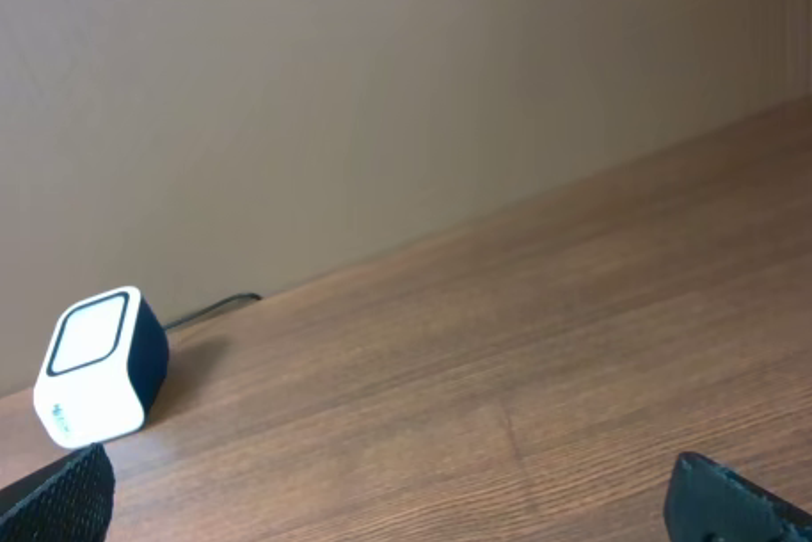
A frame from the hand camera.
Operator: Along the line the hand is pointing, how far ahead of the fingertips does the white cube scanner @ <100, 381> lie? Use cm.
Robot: 31.3
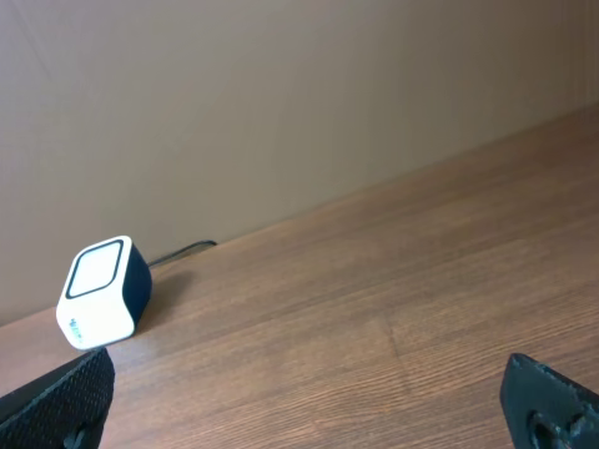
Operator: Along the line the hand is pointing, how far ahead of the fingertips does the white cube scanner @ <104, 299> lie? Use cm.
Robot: 31.5
